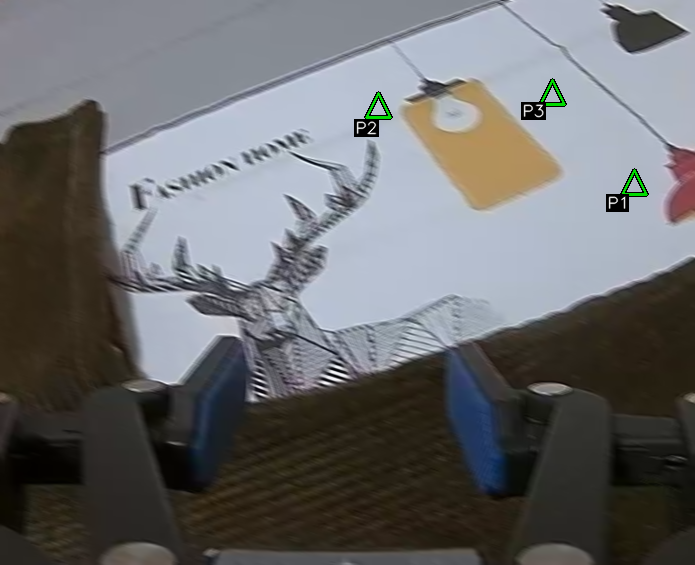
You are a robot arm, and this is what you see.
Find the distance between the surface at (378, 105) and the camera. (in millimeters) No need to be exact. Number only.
506
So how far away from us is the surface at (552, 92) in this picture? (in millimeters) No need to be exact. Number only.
479
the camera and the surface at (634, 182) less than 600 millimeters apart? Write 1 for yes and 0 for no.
1
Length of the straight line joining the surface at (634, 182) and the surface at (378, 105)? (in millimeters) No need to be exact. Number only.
194
